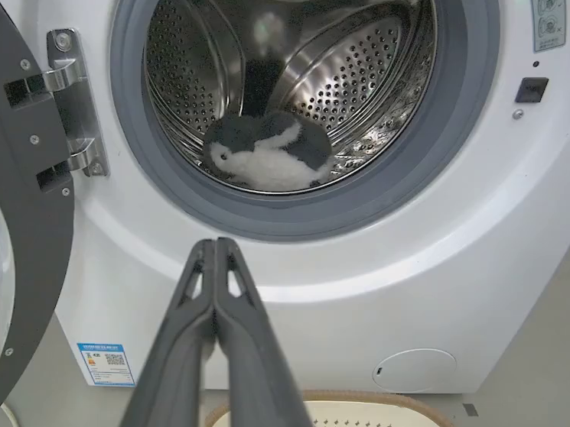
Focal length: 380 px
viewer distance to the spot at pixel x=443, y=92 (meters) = 0.39
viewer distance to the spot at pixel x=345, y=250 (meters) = 0.46
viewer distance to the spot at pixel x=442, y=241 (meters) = 0.45
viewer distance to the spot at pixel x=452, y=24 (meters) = 0.35
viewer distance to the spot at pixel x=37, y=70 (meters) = 0.26
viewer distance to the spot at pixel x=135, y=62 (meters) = 0.31
